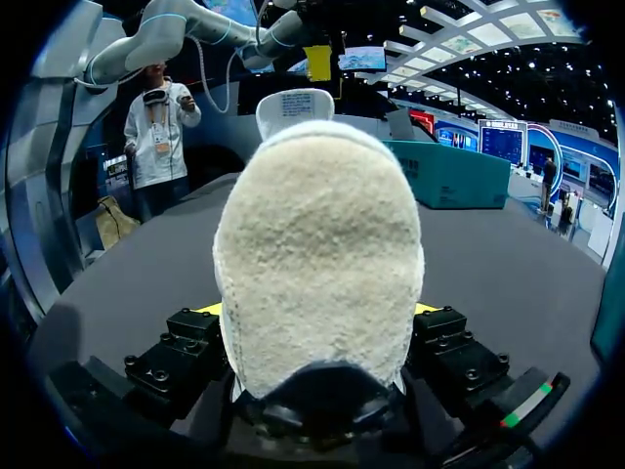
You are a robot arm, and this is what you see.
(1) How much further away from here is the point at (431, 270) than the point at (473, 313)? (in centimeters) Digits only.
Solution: 6.8
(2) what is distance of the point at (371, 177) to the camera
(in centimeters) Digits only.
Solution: 5.4
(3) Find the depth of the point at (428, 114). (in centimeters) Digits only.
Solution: 497.0
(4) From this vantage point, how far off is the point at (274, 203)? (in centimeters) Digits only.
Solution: 5.4
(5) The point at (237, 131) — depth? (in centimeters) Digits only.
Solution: 229.1
